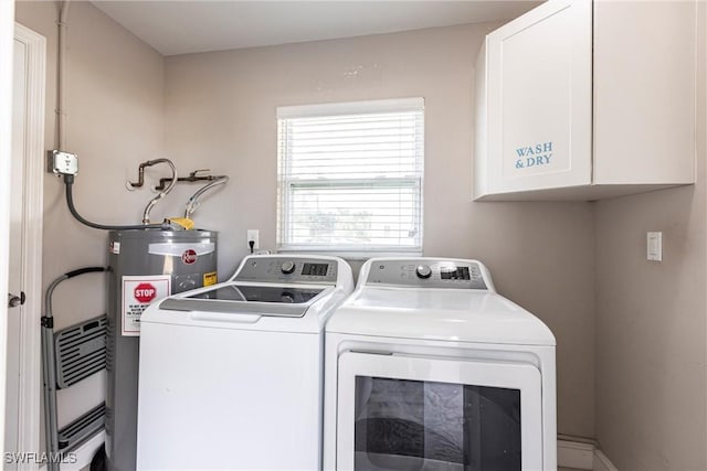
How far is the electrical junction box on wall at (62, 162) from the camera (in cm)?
149.0
